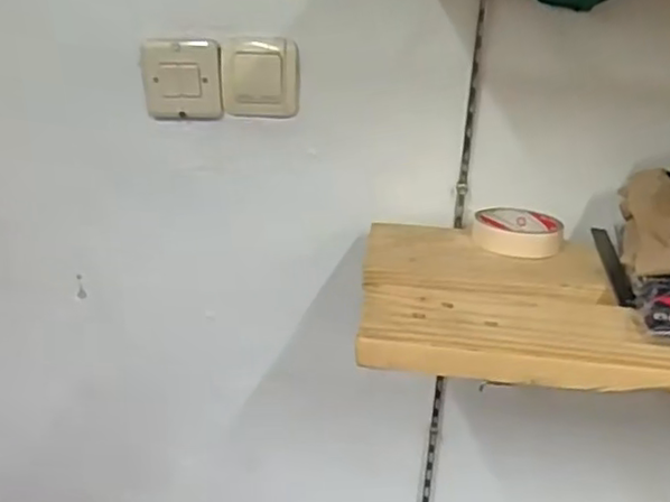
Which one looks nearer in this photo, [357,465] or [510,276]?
[510,276]

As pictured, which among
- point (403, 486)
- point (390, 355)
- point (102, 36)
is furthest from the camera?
point (403, 486)

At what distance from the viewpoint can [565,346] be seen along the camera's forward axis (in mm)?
502

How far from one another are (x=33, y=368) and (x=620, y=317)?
71.2cm

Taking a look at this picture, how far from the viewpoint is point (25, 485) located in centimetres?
99.3

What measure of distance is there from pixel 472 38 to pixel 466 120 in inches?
3.21

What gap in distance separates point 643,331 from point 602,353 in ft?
0.14

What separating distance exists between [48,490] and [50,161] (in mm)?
474

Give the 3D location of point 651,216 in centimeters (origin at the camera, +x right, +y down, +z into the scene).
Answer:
(28.2, -3.0, 63.8)

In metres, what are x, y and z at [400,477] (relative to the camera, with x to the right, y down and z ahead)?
(0.083, 0.288, 0.909)

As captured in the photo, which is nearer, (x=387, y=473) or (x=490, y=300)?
(x=490, y=300)

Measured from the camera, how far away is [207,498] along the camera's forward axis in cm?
98.4

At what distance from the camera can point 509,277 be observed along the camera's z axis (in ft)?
2.09

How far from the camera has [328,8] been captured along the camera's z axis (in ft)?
2.41

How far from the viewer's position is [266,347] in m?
0.85

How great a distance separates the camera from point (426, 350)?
49.1cm

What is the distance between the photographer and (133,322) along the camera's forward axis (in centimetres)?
86.4

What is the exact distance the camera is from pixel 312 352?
845 millimetres

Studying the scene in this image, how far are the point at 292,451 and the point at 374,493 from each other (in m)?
0.12

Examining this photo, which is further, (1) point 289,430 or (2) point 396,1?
(1) point 289,430

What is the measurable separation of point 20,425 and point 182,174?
433 mm

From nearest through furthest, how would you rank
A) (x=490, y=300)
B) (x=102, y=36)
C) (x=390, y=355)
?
(x=390, y=355) < (x=490, y=300) < (x=102, y=36)

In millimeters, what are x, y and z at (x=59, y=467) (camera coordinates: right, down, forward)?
(-378, 298, 984)
